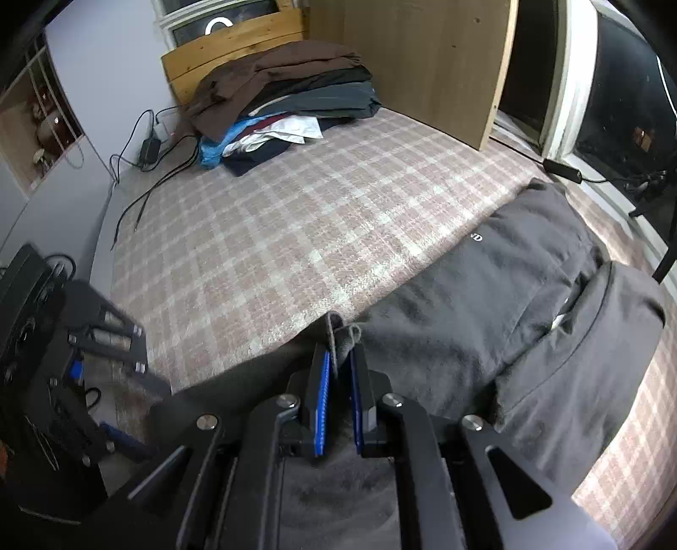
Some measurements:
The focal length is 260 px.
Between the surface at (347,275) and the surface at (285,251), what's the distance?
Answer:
~6.8 cm
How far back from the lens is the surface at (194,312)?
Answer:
~22.4 cm
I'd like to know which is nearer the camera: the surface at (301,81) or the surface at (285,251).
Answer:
the surface at (285,251)
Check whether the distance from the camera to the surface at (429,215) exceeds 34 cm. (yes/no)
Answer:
no
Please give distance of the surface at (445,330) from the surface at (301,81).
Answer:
~39.9 cm
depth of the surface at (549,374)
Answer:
~12.9 cm
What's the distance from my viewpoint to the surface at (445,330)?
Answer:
~15.5 cm
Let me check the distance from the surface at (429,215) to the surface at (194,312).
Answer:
~26.0 cm
